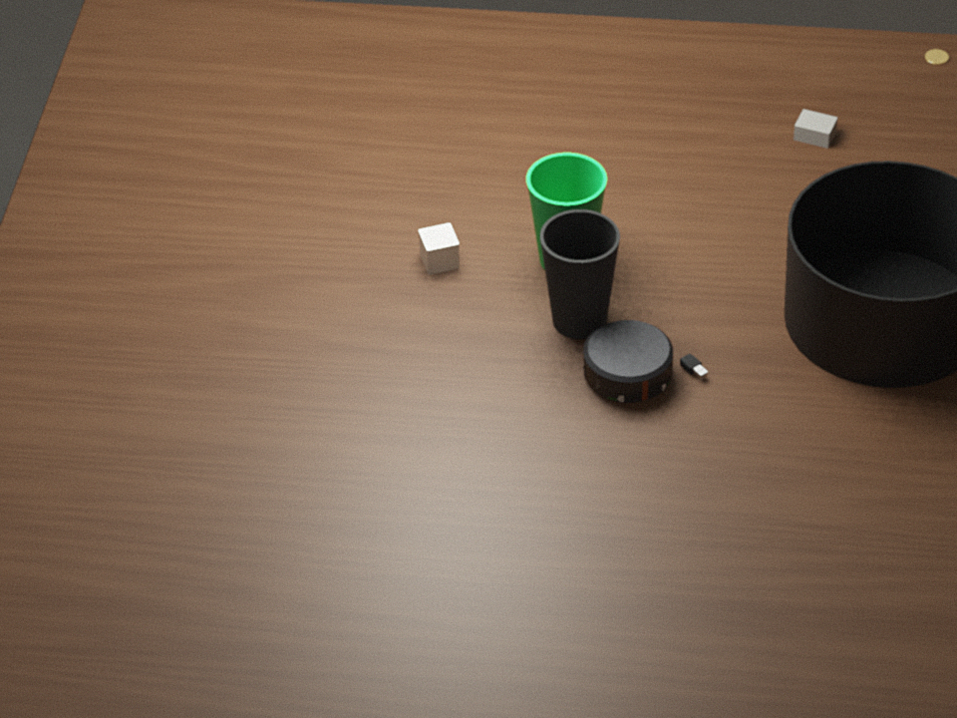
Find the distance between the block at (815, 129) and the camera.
9.0ft

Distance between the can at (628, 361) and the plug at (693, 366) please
0.2ft

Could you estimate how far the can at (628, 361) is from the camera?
8.1ft

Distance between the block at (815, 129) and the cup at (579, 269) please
1.3ft

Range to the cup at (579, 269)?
8.1ft

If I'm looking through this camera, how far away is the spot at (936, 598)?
7.5ft

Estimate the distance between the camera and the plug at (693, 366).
8.2ft

